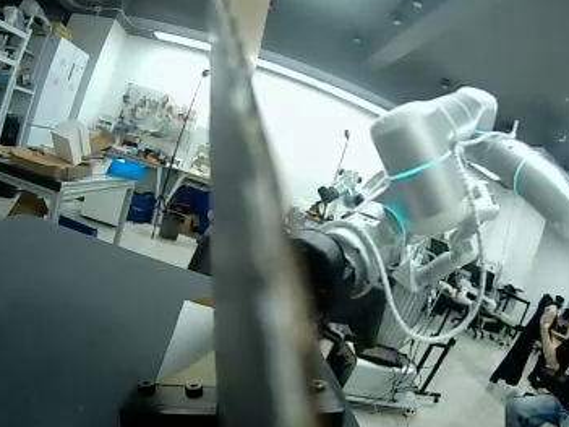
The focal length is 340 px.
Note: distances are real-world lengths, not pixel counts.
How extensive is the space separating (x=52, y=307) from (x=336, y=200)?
1.96m

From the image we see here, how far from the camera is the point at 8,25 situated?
1.90 m

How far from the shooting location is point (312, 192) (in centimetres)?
475.9

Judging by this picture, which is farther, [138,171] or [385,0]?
[385,0]

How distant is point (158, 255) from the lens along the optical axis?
298.5 cm

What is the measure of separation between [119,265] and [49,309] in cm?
23.7

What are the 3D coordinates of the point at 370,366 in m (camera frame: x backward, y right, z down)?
(-1.557, 0.453, 0.748)

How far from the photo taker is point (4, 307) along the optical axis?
30.0cm

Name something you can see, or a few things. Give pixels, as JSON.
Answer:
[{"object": "cardboard panel", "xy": [248, 237]}]

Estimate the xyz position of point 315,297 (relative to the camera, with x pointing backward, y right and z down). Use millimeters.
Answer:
(-354, 34, 89)

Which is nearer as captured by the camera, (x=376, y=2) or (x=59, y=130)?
(x=59, y=130)

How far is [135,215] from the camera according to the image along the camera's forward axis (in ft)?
12.32

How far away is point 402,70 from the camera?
4627 millimetres

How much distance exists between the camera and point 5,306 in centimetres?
30.6

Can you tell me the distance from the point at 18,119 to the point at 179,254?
2236mm

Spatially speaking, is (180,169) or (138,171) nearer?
(138,171)

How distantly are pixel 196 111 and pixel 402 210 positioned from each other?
440.0 cm

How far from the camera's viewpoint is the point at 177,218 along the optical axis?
11.937 ft
